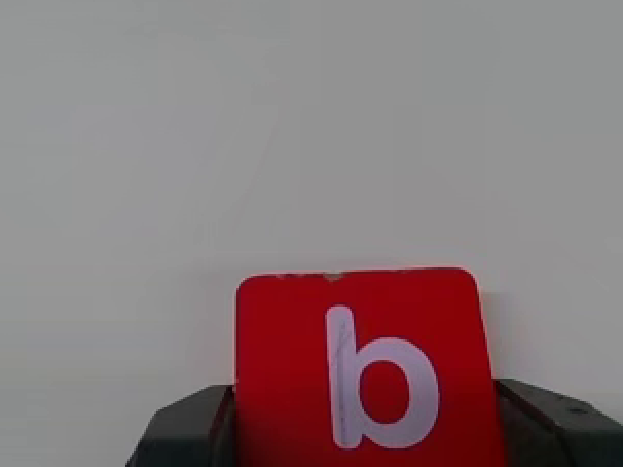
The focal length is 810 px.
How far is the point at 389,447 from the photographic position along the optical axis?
0.291 ft

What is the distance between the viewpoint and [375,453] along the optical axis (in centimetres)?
8.8

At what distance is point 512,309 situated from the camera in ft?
0.38

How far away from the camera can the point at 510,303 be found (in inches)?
4.62

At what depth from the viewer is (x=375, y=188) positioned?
12.7 centimetres

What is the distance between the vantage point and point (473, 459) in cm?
8.8

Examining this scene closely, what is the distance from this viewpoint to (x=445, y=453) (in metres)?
0.09

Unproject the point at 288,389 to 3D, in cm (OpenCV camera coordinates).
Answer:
(-0.3, 1.8, 9.3)

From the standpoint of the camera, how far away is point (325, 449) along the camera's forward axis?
89 mm

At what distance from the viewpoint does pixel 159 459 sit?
0.237ft

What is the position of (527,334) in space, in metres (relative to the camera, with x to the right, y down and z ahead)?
(0.031, 0.014, 0.116)
